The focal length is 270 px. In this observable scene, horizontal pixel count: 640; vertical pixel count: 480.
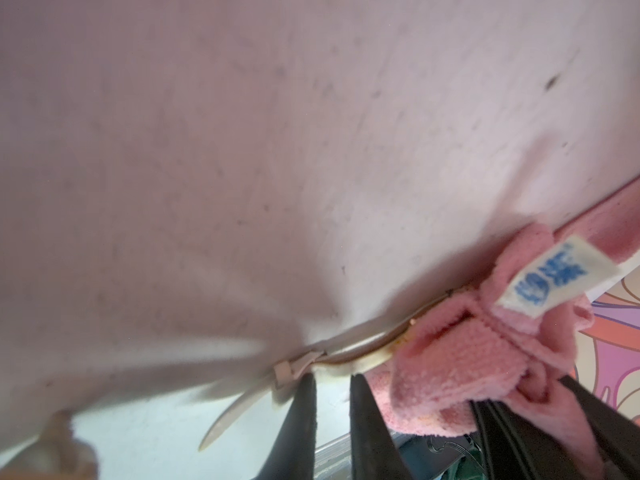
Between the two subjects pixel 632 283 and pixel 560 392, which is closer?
pixel 560 392

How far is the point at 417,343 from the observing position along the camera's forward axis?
0.103 m

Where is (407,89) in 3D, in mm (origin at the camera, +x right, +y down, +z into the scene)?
(13, -21, 40)

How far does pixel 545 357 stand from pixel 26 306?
133 mm

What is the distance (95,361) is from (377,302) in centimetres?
7.8

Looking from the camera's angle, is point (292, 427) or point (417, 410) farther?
point (417, 410)

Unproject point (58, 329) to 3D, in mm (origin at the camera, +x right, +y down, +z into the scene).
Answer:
(-46, 15, 49)

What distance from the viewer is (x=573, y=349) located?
0.089 metres

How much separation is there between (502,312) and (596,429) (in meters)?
0.048

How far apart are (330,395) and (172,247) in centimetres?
12.5

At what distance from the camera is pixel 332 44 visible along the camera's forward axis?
0.035m

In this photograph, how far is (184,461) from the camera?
117 millimetres

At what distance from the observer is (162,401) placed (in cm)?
8.1

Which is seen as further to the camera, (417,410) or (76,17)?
(417,410)

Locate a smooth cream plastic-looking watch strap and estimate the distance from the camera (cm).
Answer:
(361, 361), 10.9 cm

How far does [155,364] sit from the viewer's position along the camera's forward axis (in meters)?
0.069

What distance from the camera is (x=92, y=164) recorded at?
3.6 cm

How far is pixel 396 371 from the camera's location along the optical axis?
3.98 inches
